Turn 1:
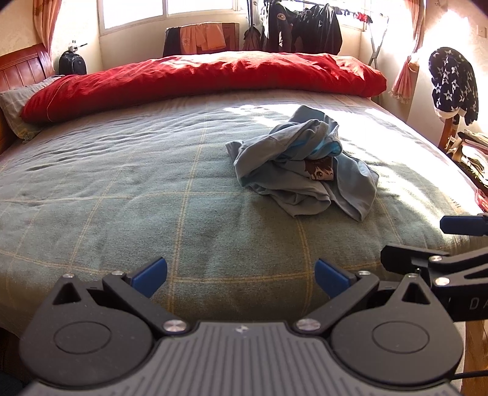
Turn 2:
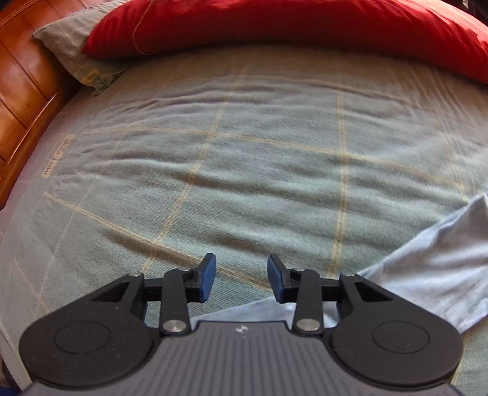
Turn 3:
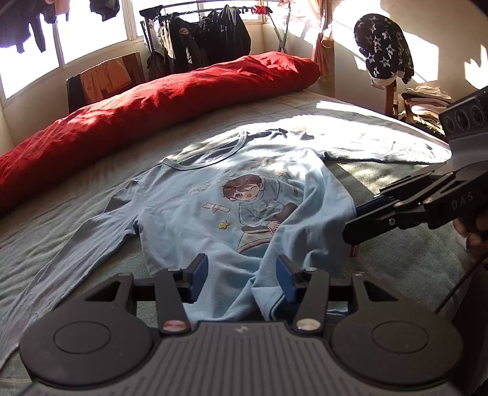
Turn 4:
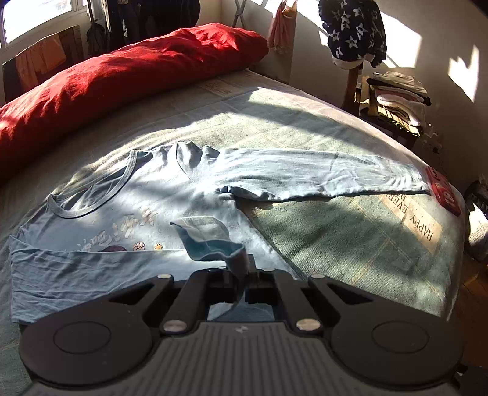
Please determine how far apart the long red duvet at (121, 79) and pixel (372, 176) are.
Roughly 63.8 centimetres.
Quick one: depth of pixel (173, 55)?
That's 57.1 centimetres.
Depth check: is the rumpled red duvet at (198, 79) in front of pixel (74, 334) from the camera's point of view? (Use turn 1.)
No
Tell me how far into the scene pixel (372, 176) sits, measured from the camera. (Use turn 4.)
Around 36.1 centimetres.
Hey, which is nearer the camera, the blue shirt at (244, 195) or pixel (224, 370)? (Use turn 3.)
Going with pixel (224, 370).
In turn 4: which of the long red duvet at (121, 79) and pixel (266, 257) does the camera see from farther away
The farther one is the long red duvet at (121, 79).
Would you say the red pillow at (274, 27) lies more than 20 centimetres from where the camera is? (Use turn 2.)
Yes
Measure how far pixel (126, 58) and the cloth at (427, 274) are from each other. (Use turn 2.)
Estimated: 79.7 centimetres.
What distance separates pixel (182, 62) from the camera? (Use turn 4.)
About 57.2 centimetres.
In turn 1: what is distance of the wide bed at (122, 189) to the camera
Estimated at 36.3 centimetres.
